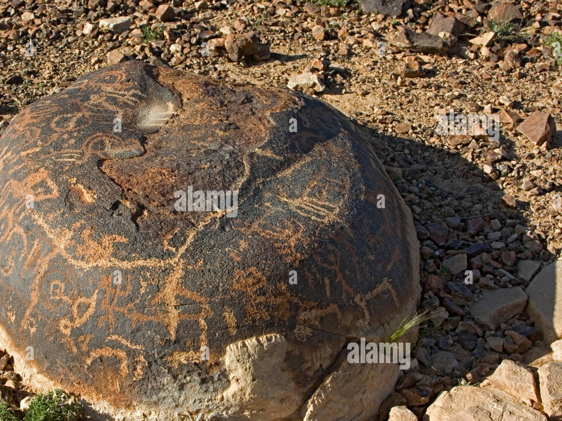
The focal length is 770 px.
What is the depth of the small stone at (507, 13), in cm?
712.5
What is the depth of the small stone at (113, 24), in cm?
705.1
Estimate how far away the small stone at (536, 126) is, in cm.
589.1
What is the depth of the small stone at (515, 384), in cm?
410.9
